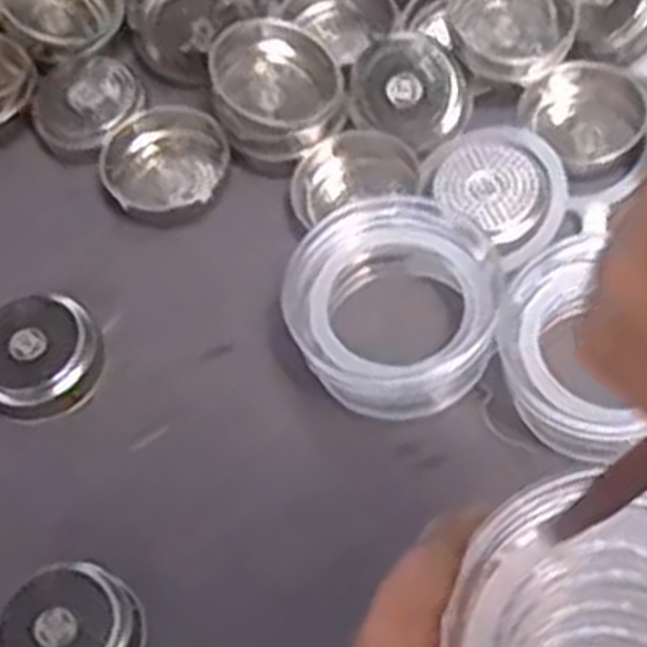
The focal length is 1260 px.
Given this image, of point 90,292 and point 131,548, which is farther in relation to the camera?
point 90,292

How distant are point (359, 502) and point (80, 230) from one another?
147mm

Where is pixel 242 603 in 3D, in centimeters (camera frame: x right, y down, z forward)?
(-2.5, 8.5, 38.1)

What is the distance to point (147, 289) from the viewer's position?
1.451ft

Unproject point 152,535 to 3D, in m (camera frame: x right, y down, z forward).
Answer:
(-0.054, 0.067, 0.395)

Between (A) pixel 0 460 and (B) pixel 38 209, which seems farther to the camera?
(B) pixel 38 209

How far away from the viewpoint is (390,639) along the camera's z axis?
0.699 feet

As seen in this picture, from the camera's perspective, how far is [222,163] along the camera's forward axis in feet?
1.522

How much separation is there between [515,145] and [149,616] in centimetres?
20.2

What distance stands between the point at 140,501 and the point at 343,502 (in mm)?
64

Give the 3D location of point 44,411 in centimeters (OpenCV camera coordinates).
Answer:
(-9.1, 2.9, 42.1)

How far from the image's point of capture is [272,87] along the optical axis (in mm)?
464

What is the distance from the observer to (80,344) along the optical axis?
0.426 metres

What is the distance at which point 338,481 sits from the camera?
0.398 m

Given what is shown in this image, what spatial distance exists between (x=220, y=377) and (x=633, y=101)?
0.179 m

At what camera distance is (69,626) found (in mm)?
371

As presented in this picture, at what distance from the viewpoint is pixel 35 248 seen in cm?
45.6

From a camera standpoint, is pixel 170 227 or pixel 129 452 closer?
pixel 129 452

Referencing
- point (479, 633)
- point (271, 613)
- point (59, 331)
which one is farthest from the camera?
point (59, 331)

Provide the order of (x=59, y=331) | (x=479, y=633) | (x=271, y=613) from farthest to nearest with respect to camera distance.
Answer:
(x=59, y=331), (x=271, y=613), (x=479, y=633)

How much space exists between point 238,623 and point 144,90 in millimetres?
214

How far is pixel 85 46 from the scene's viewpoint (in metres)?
0.491

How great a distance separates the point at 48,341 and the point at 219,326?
0.056m
